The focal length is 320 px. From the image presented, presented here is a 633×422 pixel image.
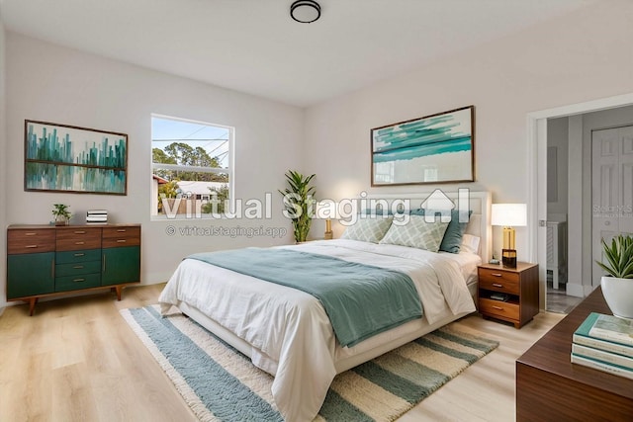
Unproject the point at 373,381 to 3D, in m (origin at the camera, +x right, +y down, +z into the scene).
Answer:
(0.35, 1.06, 1.96)

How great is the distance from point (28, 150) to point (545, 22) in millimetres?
5454

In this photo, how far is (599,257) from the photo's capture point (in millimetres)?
3793

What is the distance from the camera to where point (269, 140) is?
543 centimetres

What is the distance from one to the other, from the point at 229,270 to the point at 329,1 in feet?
8.03

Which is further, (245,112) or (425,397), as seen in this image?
(245,112)

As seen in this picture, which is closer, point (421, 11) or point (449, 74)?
point (421, 11)

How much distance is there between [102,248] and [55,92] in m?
1.85

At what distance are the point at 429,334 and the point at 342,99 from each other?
12.4 ft

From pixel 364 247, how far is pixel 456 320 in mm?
1120

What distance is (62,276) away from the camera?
10.7ft

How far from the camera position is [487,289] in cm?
299

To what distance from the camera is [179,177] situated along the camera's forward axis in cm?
462

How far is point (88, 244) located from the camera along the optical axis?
342 cm

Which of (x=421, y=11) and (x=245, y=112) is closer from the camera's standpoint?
(x=421, y=11)

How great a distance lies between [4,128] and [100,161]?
87cm

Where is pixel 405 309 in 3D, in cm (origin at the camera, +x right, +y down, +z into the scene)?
(61, 68, 218)

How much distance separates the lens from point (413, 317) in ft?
7.38

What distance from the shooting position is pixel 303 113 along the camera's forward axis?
5887mm

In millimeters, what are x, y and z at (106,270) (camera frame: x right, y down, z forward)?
(-2353, 664, 3545)

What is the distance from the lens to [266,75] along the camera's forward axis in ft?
14.3

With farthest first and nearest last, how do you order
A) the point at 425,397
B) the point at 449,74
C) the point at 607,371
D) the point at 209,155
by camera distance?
1. the point at 209,155
2. the point at 449,74
3. the point at 425,397
4. the point at 607,371

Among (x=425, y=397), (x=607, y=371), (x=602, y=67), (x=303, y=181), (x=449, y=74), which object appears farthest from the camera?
(x=303, y=181)
